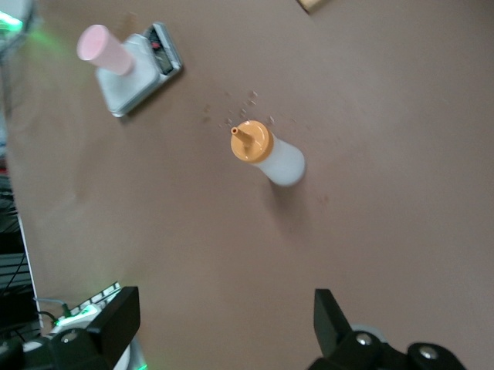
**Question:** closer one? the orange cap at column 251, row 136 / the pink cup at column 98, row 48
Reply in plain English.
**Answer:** Of the orange cap at column 251, row 136 and the pink cup at column 98, row 48, nearest the camera position is the orange cap.

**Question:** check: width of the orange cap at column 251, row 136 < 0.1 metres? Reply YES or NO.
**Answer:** YES

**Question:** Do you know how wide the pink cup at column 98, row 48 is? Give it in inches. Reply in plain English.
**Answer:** Measured across, the pink cup at column 98, row 48 comes to 2.6 inches.

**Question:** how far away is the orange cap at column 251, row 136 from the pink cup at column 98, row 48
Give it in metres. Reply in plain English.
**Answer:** The segment joining the pink cup at column 98, row 48 and the orange cap at column 251, row 136 has a length of 0.426 metres.

